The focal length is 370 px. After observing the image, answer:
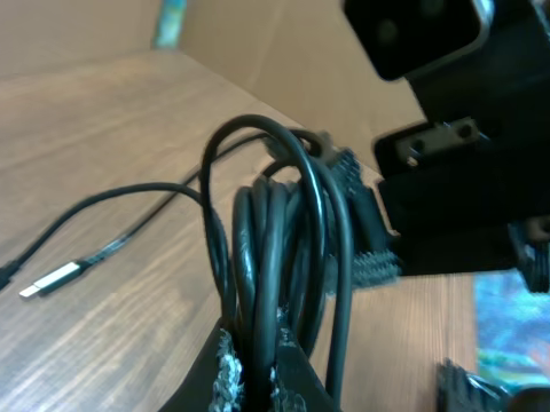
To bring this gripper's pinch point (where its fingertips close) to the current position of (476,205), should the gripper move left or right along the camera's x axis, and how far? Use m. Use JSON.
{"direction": "right", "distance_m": 0.087}

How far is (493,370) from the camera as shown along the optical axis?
3.123 feet

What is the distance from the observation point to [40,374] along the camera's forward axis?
0.298 m

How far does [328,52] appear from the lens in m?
0.742

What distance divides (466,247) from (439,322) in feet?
1.483

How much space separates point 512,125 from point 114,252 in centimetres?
39.0

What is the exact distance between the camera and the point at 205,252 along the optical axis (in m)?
0.464

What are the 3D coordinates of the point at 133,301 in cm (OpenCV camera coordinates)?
(-14.6, 9.9, 37.8)

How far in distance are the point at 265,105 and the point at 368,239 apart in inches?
28.17

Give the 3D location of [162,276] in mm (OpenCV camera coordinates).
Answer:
(-127, 79, 413)

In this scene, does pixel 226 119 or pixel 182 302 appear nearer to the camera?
pixel 182 302

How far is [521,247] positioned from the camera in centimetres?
14.8

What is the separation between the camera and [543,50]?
0.429 feet

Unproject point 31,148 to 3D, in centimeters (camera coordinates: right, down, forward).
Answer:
(-31.6, -7.5, 46.8)

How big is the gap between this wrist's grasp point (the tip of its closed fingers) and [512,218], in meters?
0.116

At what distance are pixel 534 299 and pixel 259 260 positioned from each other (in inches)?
37.44

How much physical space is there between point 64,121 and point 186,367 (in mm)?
399

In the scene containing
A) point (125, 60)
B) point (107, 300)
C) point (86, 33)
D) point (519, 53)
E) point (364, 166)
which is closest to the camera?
point (519, 53)

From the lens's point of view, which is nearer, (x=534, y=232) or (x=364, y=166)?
(x=534, y=232)

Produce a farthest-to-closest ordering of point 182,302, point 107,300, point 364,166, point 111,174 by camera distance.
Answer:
point 364,166
point 111,174
point 182,302
point 107,300

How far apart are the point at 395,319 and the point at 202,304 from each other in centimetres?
27.3

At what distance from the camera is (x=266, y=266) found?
88mm

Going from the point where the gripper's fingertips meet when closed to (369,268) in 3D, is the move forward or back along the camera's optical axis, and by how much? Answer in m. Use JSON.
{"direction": "forward", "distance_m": 0.064}

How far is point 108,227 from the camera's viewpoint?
16.94 inches

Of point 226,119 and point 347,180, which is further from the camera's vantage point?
point 226,119

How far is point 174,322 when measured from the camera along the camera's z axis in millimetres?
380

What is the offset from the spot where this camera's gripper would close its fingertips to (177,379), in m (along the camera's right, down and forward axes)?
(-0.087, 0.128, 0.246)
